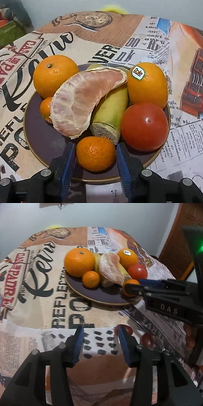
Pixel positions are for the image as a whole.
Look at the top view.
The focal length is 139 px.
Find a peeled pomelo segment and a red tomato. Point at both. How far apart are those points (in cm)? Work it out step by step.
Peeled pomelo segment: at (81, 101), depth: about 13.6 cm
Red tomato: at (145, 127), depth: about 11.9 cm
Difference in the image plane: about 6.3 cm
Depth difference = 13.6 - 11.9 = 1.7 cm
Total distance = sqrt(difference in the image plane^2 + depth difference^2) = sqrt(6.3^2 + 1.7^2) = 6.5 cm
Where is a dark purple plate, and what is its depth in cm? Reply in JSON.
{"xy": [45, 130], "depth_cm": 16.8}
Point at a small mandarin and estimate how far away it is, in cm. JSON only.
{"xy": [95, 153], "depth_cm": 11.2}
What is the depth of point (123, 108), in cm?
15.4
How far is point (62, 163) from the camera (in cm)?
8.8
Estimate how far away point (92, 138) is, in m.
0.120
